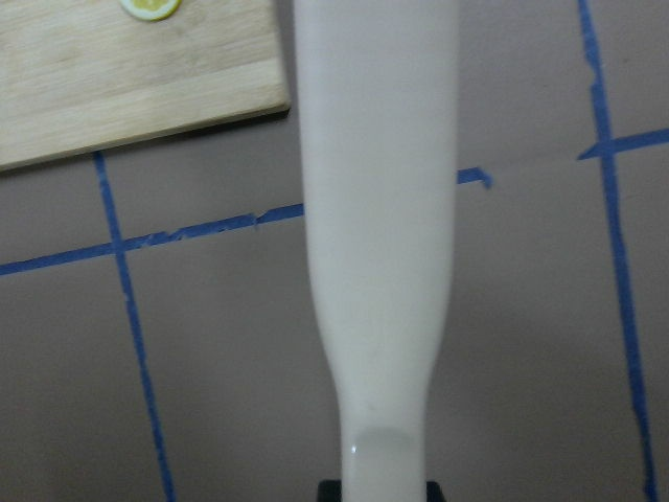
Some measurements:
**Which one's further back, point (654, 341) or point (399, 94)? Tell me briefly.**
Between point (654, 341) and point (399, 94), the more distant from the lens is point (654, 341).

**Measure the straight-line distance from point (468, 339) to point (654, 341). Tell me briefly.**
The vector from point (468, 339) to point (654, 341) has a length of 13.3 centimetres.

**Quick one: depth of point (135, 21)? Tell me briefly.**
The camera sees point (135, 21) at a depth of 36.8 centimetres.

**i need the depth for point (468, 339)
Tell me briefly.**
The estimated depth of point (468, 339) from the camera is 37.8 centimetres.

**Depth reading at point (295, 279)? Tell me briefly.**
From the viewpoint of this photo, point (295, 279) is 39.7 centimetres away.

